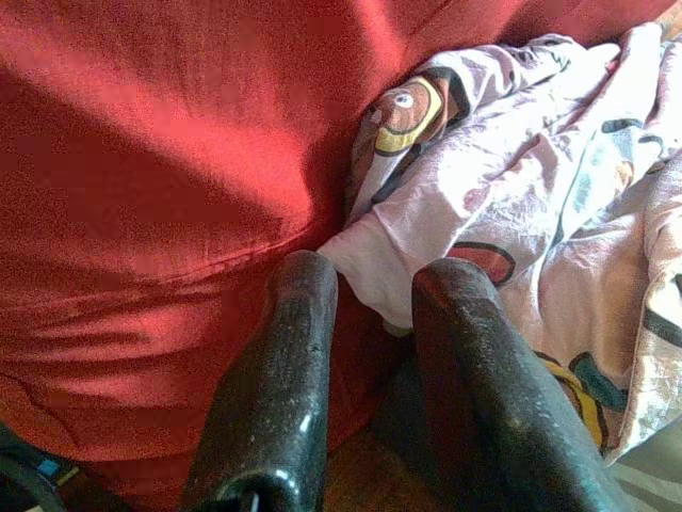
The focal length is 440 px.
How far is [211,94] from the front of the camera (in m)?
0.156

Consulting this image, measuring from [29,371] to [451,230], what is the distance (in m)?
0.265

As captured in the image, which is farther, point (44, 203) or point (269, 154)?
point (269, 154)

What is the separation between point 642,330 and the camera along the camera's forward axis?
23.5cm

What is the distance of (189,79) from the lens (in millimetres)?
144

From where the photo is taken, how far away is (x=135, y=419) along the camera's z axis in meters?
0.330

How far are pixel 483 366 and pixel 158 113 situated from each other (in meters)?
0.133

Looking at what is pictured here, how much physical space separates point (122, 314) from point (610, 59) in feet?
1.481

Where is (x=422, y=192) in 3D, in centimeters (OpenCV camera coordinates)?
(5.2, -4.2, 28.0)

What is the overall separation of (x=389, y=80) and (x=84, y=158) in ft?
0.593

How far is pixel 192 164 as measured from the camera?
171mm

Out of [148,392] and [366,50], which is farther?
[148,392]

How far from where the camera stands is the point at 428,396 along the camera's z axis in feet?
0.290

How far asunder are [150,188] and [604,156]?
0.317 meters

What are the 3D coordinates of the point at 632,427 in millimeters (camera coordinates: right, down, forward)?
(161, 95, 234)

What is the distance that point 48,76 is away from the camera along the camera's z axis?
0.113 metres

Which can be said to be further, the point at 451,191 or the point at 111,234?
the point at 451,191

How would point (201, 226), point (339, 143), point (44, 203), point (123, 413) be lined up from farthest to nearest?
point (123, 413)
point (339, 143)
point (201, 226)
point (44, 203)

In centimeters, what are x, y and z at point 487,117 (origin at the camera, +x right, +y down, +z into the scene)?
(10.7, -10.1, 31.2)

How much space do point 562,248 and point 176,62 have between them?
0.911 feet

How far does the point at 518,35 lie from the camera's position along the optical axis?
1.224 ft

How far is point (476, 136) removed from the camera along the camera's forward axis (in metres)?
0.301

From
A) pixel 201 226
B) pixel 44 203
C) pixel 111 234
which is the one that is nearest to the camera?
pixel 44 203
